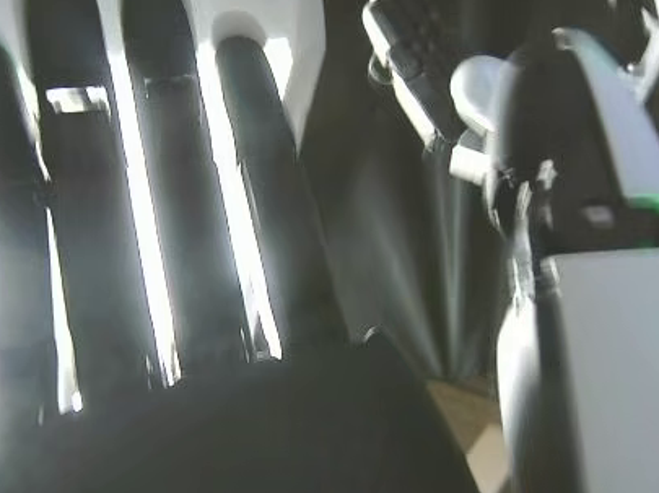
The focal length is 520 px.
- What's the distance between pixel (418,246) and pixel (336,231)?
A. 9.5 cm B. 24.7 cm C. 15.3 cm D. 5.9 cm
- C
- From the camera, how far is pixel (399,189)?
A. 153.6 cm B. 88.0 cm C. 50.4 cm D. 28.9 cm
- B
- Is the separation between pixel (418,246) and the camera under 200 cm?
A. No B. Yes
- B
